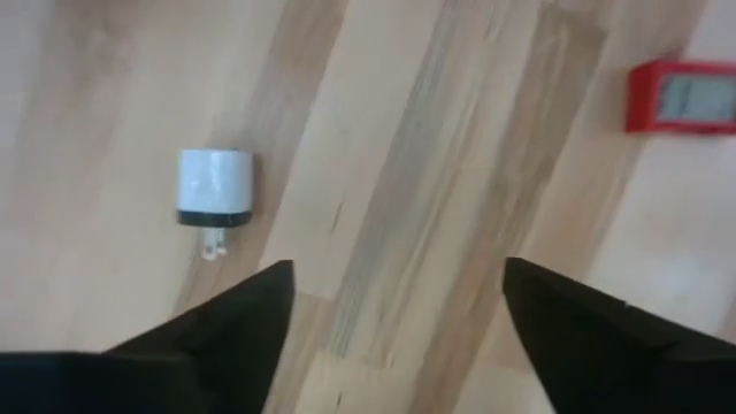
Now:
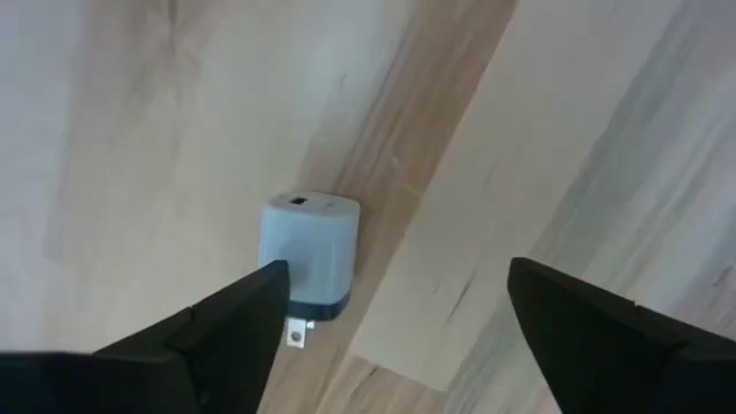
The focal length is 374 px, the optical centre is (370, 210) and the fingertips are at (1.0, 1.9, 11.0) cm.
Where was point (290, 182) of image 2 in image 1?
[199, 143]
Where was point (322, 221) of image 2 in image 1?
[222, 155]
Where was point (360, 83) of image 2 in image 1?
[250, 65]
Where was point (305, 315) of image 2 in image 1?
[213, 224]
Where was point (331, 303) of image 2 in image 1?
[233, 213]
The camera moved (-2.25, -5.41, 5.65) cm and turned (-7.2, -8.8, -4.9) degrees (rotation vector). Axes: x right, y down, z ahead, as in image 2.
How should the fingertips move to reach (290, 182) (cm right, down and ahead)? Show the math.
Match in image 1: (199, 143)
Lens distortion: small
With the camera's turn undone = (199, 143) rotated by (7.2, 8.8, 4.9) degrees = (268, 86)
Shift in y = 86 - 182 = -96 px
Pixels from centre = 86 - 210 = -124 px
Depth = (focal length × move down - pixels from centre × move ahead) / shift = (374 × (-5.41) - (-124) × 5.65) / (-96) = (-2023.34 - (-700.6)) / (-96) = -1322.74 / (-96) = 13.8 cm
Right of the camera = (x - centre x) × depth / focal length = (290 - 370) × 13.8 / 374 = -3.0 cm
Down from the camera = (y - centre y) × depth / focal length = (182 - 210) × 13.8 / 374 = -1.0 cm
From the fingertips = (right, down, depth) - fingertips = (-3.0, -1.0, 13.8) - (1.0, 1.9, 11.0) = (-4.0, -2.9, 2.8) cm
If I closed now, would that point be between the fingertips? no
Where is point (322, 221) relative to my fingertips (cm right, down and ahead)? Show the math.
Match in image 1: (222, 155)
Lens distortion: small
With the camera's turn undone = (222, 155) rotated by (7.2, 8.8, 4.9) degrees = (289, 100)
Shift in y = 100 - 221 = -121 px
Pixels from centre = 100 - 210 = -110 px
Depth = (focal length × move down - pixels from centre × move ahead) / shift = (374 × (-5.41) - (-110) × 5.65) / (-121) = (-2023.34 - (-621.5)) / (-121) = -1401.84 / (-121) = 11.6 cm
Right of the camera = (x - centre x) × depth / focal length = (322 - 370) × 11.6 / 374 = -1.5 cm
Down from the camera = (y - centre y) × depth / focal length = (221 - 210) × 11.6 / 374 = 0.3 cm
From the fingertips = (right, down, depth) - fingertips = (-1.5, 0.3, 11.6) - (1.0, 1.9, 11.0) = (-2.5, -1.6, 0.6) cm
If I closed now, would that point be between the fingertips? maybe
